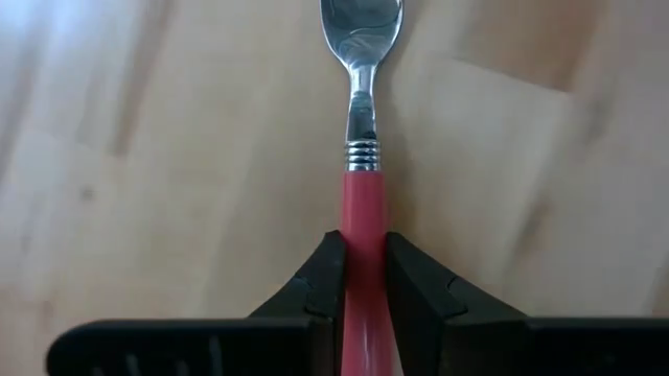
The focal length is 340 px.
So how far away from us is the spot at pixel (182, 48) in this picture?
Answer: ~107 millimetres.
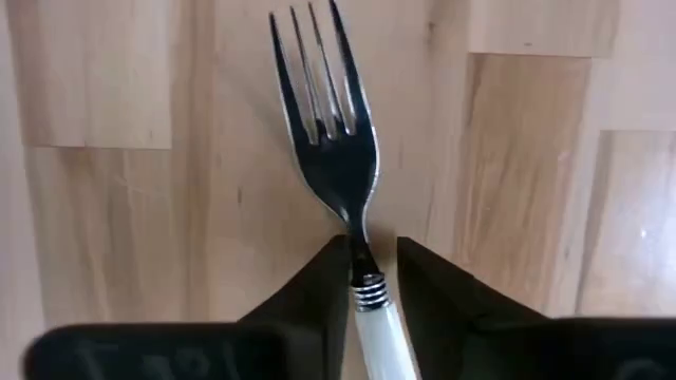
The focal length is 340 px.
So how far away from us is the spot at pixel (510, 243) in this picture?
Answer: ~103 millimetres.
